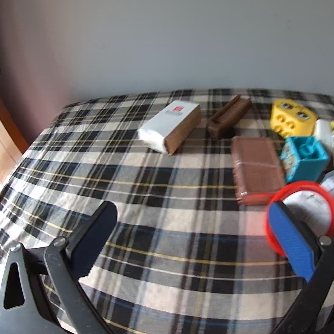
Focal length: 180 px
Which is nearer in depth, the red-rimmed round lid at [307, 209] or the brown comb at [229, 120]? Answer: It looks like the red-rimmed round lid is nearer.
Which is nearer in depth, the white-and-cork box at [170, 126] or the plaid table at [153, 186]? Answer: It looks like the plaid table is nearer.
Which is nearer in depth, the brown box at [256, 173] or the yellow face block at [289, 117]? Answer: It looks like the brown box is nearer.
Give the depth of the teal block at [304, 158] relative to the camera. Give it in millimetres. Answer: It's about 134 millimetres away.
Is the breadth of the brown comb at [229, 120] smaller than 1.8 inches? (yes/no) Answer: Yes.
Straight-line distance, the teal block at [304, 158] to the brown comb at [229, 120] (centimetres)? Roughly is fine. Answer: Close to 11 centimetres.
